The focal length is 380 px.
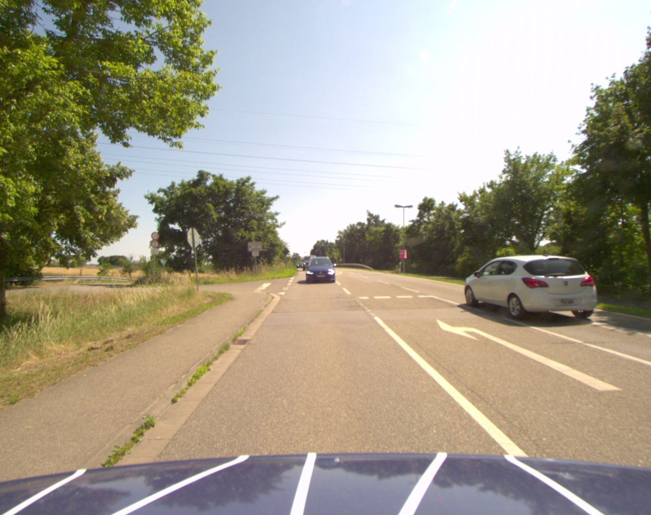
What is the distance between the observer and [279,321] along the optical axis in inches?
398

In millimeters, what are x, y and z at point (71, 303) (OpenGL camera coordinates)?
(-12719, -2293, -18713)

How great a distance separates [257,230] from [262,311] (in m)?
24.5

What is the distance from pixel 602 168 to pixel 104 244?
19668 millimetres

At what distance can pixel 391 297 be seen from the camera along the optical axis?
15.4 metres

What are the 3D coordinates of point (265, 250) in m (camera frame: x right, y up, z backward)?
(-5.29, 0.61, -33.41)

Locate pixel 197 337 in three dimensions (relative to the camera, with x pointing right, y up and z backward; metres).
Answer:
(-2.69, -1.68, -7.92)

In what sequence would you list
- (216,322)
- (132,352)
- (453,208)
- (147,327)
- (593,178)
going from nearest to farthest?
(132,352) < (216,322) < (147,327) < (593,178) < (453,208)

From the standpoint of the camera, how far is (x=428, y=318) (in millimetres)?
10230

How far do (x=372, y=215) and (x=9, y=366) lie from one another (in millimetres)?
73491

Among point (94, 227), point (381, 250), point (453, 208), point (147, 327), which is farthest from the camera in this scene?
point (381, 250)

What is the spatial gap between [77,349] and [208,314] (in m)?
3.94

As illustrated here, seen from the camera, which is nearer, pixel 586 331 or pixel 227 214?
pixel 586 331

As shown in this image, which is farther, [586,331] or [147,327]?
[147,327]

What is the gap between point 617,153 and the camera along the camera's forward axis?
14.8 m

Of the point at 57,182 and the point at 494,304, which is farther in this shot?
the point at 494,304

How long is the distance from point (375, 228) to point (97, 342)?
58.3 m

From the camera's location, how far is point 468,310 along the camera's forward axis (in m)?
11.4

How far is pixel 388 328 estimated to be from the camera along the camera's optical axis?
8.93 metres

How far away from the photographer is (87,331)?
8825mm

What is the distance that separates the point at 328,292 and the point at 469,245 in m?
24.6

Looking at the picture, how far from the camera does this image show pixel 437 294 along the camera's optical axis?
15975 mm

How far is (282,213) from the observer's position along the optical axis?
124 ft
